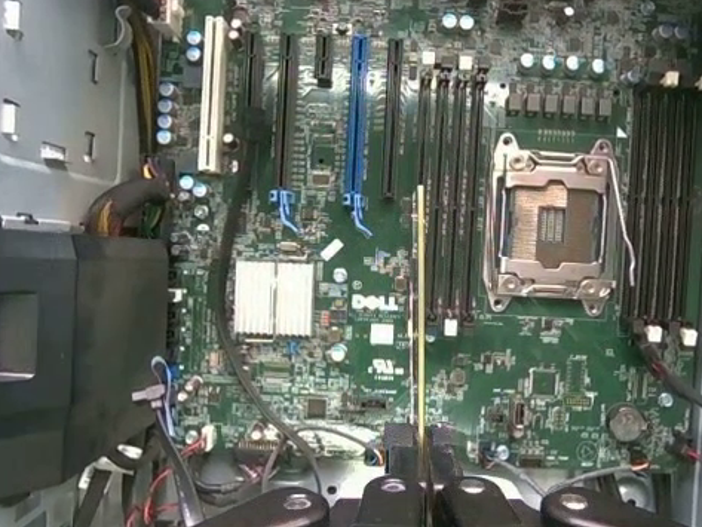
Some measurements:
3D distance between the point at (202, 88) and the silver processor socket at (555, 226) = 22 cm
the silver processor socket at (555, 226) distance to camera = 33 cm
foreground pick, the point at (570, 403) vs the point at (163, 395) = the point at (163, 395)
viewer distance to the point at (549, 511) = 10 cm
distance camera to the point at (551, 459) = 34 cm
